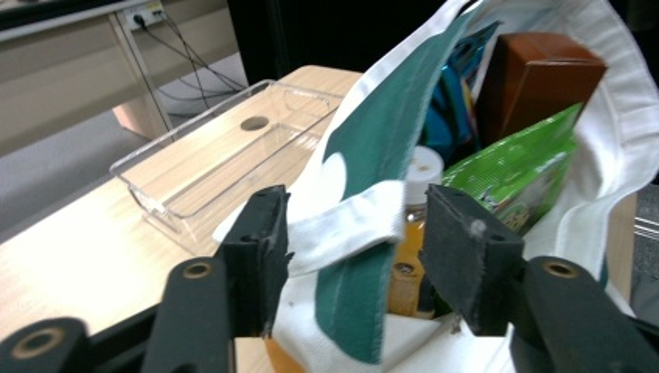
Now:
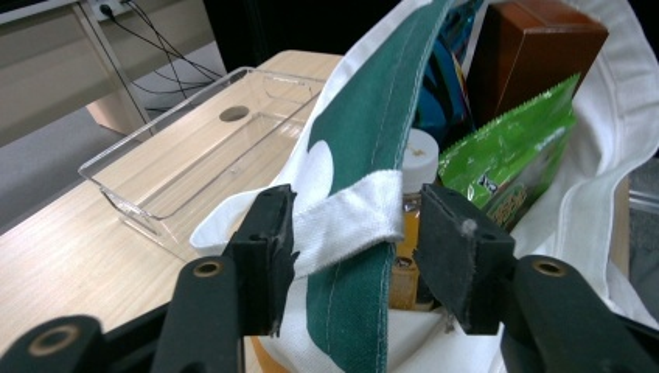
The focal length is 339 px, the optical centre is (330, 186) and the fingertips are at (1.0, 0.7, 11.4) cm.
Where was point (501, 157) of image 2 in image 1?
[502, 177]
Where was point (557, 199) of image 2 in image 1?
[557, 220]
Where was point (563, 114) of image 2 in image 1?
[564, 140]
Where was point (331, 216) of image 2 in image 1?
[341, 219]
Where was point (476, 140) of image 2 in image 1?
[479, 160]
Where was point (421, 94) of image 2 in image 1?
[429, 115]
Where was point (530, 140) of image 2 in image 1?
[531, 163]
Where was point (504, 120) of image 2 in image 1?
[507, 143]
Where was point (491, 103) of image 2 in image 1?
[496, 126]
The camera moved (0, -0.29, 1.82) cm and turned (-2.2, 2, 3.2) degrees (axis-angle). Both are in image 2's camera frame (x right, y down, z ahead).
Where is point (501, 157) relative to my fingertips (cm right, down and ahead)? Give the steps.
Match in image 1: (502, 177)
Lens distortion: small
Without the rotation = (502, 177) rotated by (2.2, -2, -3.2) degrees = (487, 155)
Parallax in x = 487 − 501 = -14 px
Pixels from centre = 487 − 330 = 157 px
Depth = (focal length × move right − pixels from centre × move ahead) ÷ parallax = (339 × 0 − 157 × 1.82) ÷ (-14) = (0 − 285.74) ÷ (-14) = -285.74 ÷ (-14) = 20.4 cm
Right of the camera = (x − centre x) × depth ÷ focal length = (501 − 330) × 20.4 ÷ 339 = 10.3 cm
Down from the camera = (y − centre y) × depth ÷ focal length = (157 − 186) × 20.4 ÷ 339 = -1.7 cm
Offset = (right, down, depth) − fingertips = (10.3, -1.7, 20.4) − (1.0, 0.7, 11.4) = (9.3, -2.4, 9.0) cm
Is that point where the fingertips would close? no
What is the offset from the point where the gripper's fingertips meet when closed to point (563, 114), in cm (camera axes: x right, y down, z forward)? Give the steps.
Match in image 1: (564, 140)
Lens distortion: small
Without the rotation = (564, 140) rotated by (2.2, -2, -3.2) degrees = (545, 115)
Parallax in x = 545 − 563 = -18 px
Pixels from centre = 545 − 330 = 215 px
Depth = (focal length × move right − pixels from centre × move ahead) ÷ parallax = (339 × 0 − 215 × 1.82) ÷ (-18) = (0 − 391.3) ÷ (-18) = -391.3 ÷ (-18) = 21.7 cm
Right of the camera ≈ 15.1 cm
Down from the camera ≈ -4.7 cm
Offset = (right, down, depth) − fingertips = (15.1, -4.7, 21.7) − (1.0, 0.7, 11.4) = (14.1, -5.4, 10.3) cm
Is that point where the fingertips would close? no
